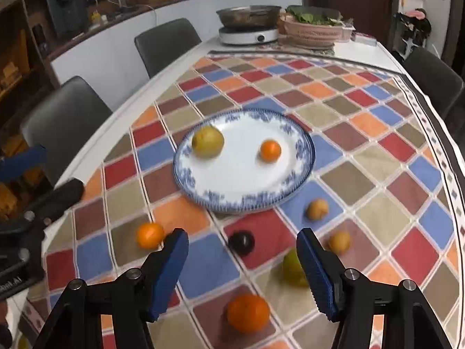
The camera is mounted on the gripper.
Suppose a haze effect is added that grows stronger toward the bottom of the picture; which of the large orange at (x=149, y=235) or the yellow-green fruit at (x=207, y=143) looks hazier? the large orange
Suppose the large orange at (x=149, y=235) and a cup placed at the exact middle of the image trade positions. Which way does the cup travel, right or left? left
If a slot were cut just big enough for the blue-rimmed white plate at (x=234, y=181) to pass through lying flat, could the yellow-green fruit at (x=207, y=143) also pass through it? yes
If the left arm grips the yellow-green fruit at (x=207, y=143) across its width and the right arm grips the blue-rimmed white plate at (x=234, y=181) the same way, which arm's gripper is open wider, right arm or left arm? right arm
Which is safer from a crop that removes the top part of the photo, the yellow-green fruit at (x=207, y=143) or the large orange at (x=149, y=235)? the large orange
